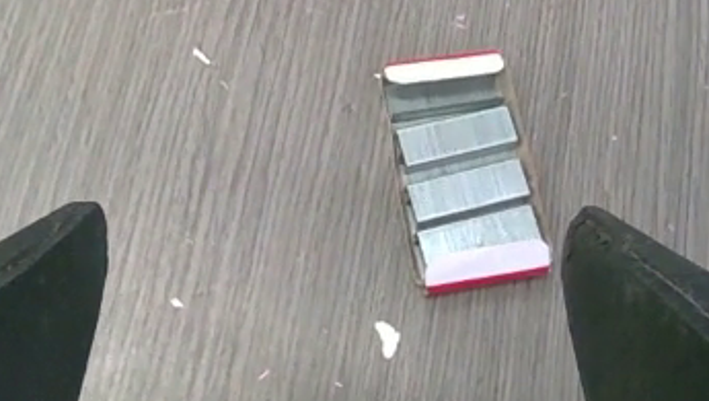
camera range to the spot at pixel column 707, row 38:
30 cm
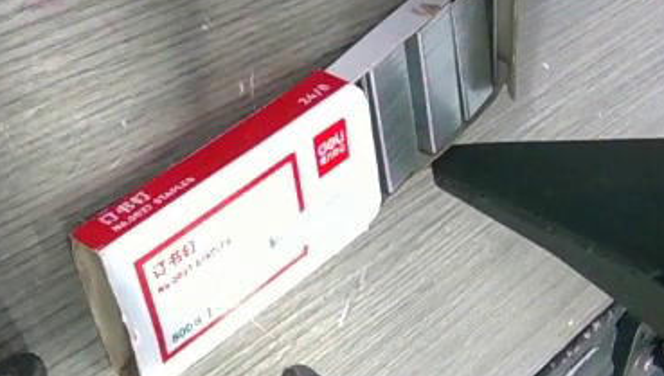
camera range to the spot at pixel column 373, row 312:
23 cm
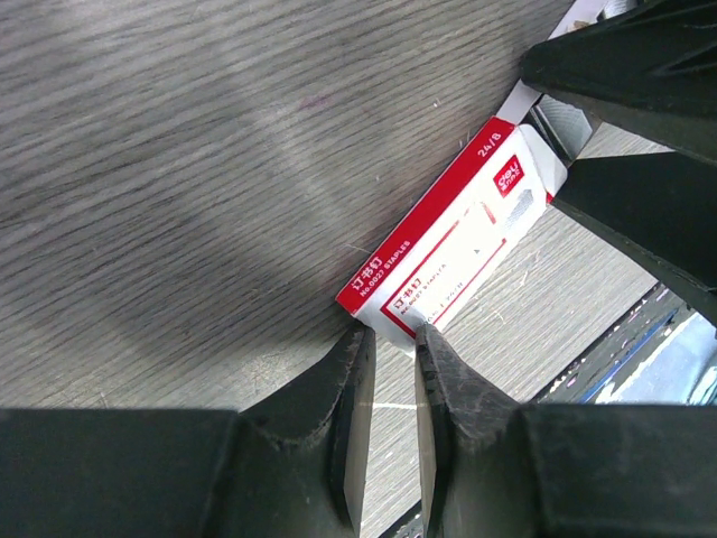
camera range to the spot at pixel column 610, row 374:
36 cm
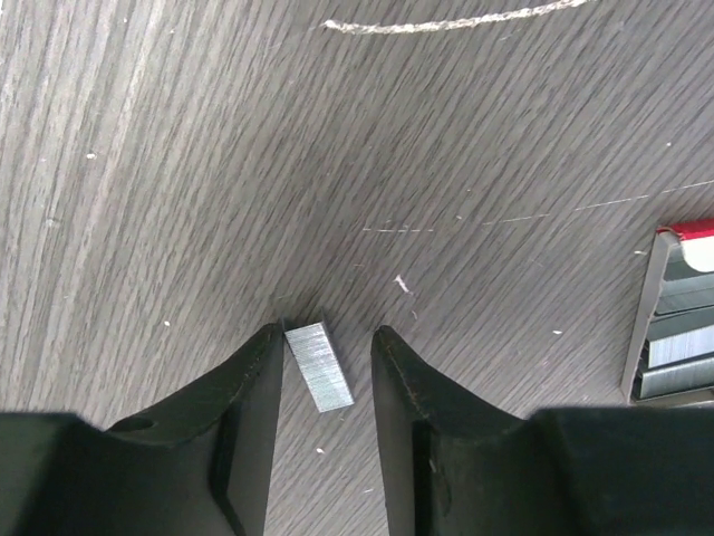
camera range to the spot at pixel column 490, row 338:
16 cm
